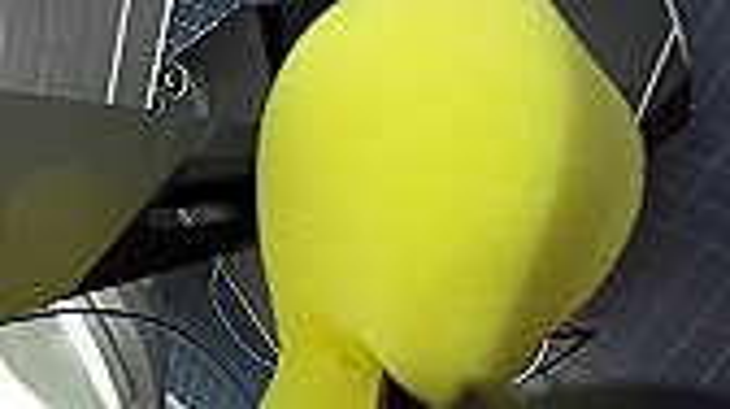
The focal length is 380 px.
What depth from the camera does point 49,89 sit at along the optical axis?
0.921m

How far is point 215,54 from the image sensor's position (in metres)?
0.544

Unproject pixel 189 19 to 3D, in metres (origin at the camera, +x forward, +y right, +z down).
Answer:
(0.903, -0.396, -0.450)

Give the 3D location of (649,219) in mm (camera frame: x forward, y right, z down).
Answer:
(583, 457, 18)

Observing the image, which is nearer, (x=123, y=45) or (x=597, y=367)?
(x=597, y=367)

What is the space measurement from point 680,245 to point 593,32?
0.424 metres

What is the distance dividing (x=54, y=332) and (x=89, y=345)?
32.3 cm

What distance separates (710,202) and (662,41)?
374 mm

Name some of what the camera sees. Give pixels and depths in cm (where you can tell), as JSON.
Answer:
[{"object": "sponge", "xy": [445, 197]}, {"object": "floor", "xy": [675, 284], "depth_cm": 57.8}]

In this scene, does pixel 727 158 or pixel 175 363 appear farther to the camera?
pixel 175 363

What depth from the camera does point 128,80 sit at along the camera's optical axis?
1.012m

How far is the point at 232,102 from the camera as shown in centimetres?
53.5

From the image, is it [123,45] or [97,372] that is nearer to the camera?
[97,372]

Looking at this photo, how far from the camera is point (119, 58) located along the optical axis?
1.014m

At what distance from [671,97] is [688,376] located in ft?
1.641

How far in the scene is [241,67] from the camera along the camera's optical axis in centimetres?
52.4

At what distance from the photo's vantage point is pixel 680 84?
320 mm

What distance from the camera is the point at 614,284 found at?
61.0cm
